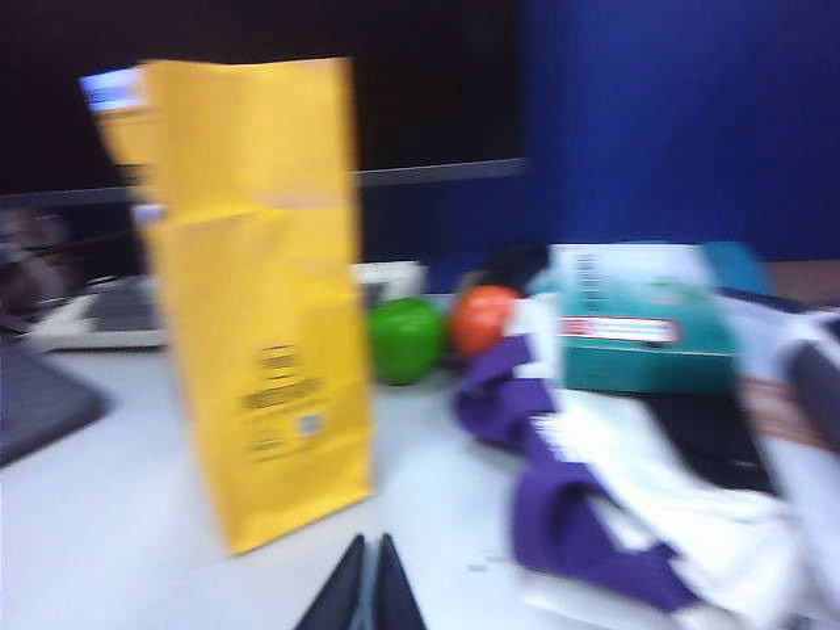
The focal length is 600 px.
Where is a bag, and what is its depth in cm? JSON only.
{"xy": [261, 289], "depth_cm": 32.7}
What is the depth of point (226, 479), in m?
0.352
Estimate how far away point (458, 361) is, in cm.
57.0
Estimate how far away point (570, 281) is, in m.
0.442
